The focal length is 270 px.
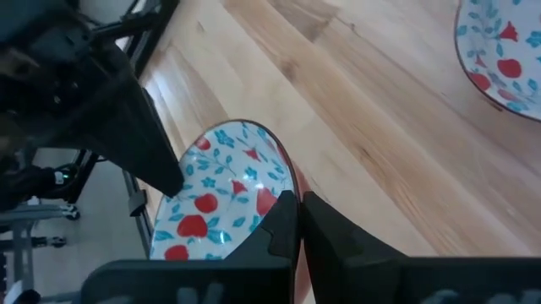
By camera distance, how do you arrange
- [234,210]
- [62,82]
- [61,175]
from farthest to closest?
[61,175] > [234,210] > [62,82]

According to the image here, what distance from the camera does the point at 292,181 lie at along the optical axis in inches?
4.40

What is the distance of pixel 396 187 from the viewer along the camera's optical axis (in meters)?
0.214

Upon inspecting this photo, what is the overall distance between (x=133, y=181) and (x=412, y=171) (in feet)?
1.502

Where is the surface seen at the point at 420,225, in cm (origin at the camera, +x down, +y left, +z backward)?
(5.4, -11.0, -20.1)

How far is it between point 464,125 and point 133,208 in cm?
47.5

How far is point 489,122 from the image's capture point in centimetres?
18.1

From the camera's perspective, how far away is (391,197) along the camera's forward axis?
216 mm

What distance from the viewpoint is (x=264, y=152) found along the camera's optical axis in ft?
0.472

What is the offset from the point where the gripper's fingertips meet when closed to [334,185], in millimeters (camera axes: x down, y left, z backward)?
(10, -46, -138)

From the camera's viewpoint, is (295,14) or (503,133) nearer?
(503,133)

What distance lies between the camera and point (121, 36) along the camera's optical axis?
0.460 metres

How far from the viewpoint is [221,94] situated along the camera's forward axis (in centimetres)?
36.2

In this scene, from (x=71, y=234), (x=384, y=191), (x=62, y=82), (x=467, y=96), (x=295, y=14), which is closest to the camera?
(x=62, y=82)

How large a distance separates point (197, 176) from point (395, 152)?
152 millimetres

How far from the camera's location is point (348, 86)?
248 mm

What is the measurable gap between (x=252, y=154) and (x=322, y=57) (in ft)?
0.536

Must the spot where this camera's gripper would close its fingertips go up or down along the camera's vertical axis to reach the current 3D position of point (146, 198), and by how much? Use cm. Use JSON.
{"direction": "down", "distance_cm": 5.8}

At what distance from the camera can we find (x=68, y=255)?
1.824 m

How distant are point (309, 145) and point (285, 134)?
0.110 ft

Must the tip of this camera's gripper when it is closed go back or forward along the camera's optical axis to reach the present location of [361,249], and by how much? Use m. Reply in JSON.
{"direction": "back", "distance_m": 0.048}

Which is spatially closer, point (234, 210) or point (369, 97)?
point (234, 210)

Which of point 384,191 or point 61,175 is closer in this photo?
point 384,191

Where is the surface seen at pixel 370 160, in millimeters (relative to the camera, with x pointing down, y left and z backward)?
(6, -83, -229)

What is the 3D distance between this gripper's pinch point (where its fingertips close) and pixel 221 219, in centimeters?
8.0

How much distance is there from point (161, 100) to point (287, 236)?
0.449m

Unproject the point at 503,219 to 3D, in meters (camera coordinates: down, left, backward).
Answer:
(0.042, -0.147, -0.172)
